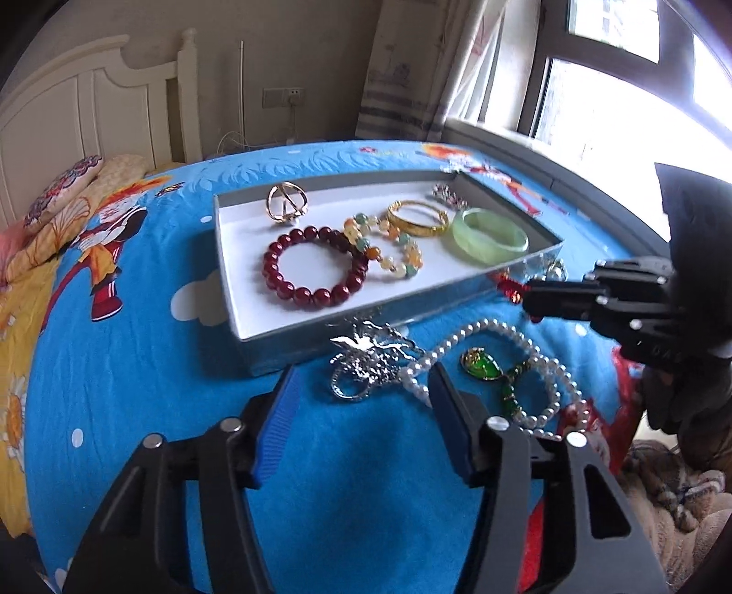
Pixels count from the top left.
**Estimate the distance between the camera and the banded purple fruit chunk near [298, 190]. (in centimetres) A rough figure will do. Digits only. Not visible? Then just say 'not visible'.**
not visible

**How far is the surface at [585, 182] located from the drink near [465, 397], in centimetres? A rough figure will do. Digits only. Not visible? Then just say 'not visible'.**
not visible

**Where in the image do you see a grey tray, and how far from the camera (in centimetres)? Not visible? Then just say 'not visible'.**
[256, 352], 12cm

